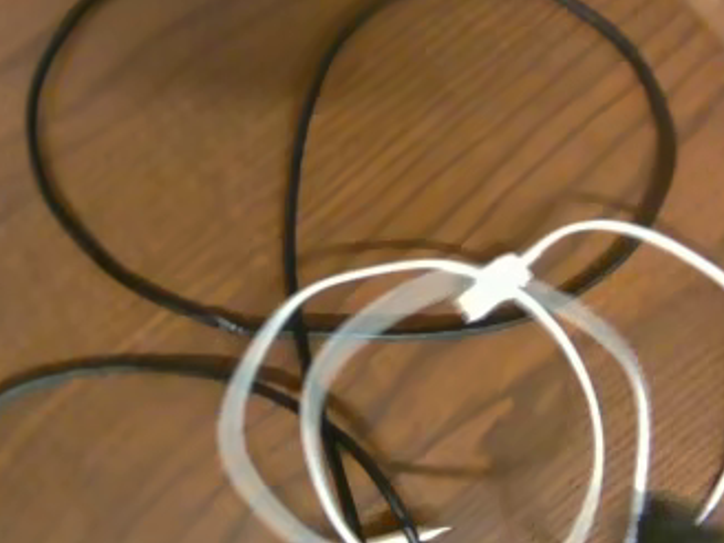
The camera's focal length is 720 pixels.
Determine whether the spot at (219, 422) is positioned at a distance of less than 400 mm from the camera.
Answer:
yep
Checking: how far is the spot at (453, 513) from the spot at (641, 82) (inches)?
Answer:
7.4 in
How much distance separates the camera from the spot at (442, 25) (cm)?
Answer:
30.6 cm
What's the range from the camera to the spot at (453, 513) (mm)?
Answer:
273 mm
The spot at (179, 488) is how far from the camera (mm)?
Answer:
265 mm
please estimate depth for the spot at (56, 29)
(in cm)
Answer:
29.0 cm
